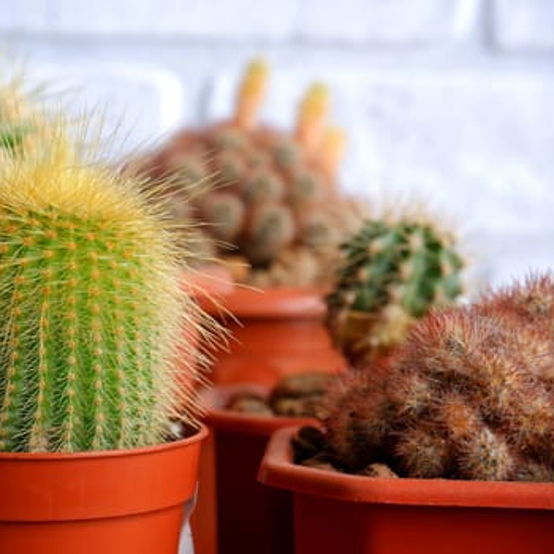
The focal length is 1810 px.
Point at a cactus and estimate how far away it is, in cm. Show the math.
Location: (49, 309)
Opposite edges: (34, 141), (65, 448)
Apparent size = √((65 - 34)² + (448 - 141)²) = 309 px
True size ≈ 7.0 cm
Depth = focal length · true size / apparent size = 1810 · 7.0 / 309 = 41.0 cm
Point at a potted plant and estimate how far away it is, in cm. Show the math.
Location: (263, 228)
Opposite edges: (250, 64), (276, 380)
Apparent size = √((276 - 250)² + (380 - 64)²) = 317 px
True size ≈ 10.9 cm
Depth = focal length · true size / apparent size = 1810 · 10.9 / 317 = 62.2 cm
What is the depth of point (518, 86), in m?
0.735
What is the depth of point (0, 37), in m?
0.729
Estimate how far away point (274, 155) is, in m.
0.640
